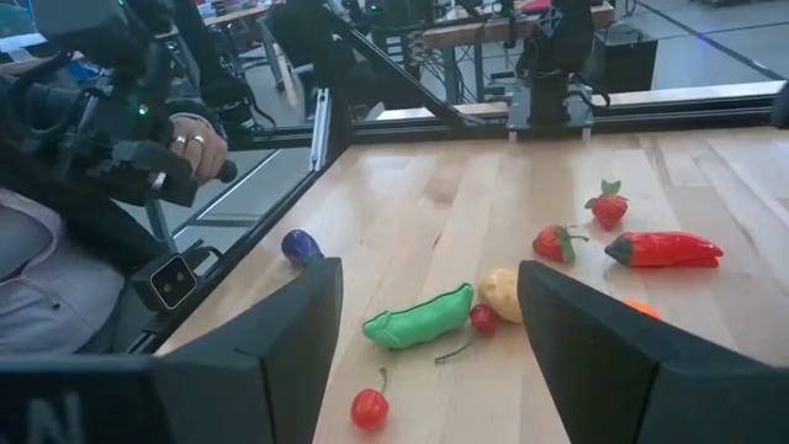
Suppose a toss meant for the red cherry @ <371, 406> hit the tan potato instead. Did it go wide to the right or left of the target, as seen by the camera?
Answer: right
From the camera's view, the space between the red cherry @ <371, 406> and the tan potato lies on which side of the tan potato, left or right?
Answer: left
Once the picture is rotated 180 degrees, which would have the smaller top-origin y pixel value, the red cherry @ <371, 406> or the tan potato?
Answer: the red cherry
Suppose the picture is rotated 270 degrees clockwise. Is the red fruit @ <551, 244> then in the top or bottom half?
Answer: top
